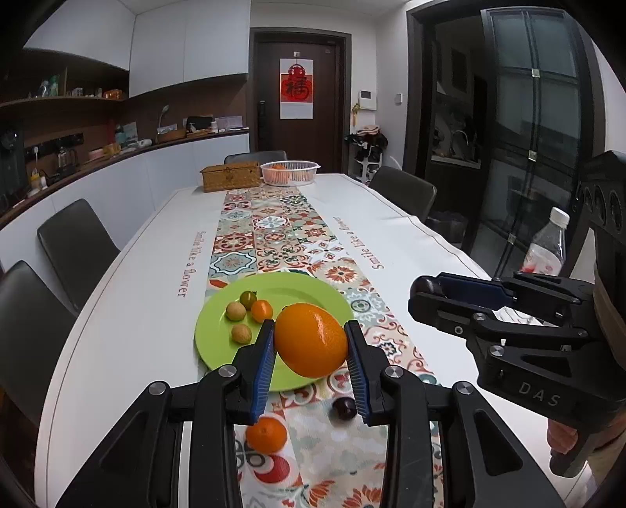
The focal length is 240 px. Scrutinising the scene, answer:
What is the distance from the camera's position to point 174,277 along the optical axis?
422 mm

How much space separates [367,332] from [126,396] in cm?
34.2

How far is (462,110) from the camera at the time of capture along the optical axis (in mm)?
2002

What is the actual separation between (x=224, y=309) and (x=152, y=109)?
2.193m

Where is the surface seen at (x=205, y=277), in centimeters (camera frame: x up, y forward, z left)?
(-2.3, 42.5, 19.7)

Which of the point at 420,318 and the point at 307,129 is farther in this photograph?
the point at 307,129

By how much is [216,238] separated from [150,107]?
6.420 feet

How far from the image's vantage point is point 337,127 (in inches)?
84.13

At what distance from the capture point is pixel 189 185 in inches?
66.58

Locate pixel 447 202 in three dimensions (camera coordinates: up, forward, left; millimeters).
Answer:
(638, 2085, -1385)

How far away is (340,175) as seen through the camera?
46.54 inches

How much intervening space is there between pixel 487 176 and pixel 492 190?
8.7 centimetres

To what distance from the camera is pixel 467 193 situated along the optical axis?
2077mm

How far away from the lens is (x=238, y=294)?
0.361 m

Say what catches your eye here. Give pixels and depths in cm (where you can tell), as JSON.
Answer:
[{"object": "green plate", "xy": [297, 287], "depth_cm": 38.0}, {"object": "small dark fruit", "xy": [344, 408], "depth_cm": 20.8}, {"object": "water bottle", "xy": [547, 246]}, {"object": "long white table", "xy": [128, 274], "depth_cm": 42.7}, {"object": "white basket", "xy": [289, 172], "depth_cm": 91.8}, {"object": "wicker box", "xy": [230, 177], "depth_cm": 92.1}]

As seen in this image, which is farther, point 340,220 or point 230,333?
point 340,220

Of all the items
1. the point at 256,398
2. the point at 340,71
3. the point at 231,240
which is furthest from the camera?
the point at 340,71

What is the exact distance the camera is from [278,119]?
6.562ft
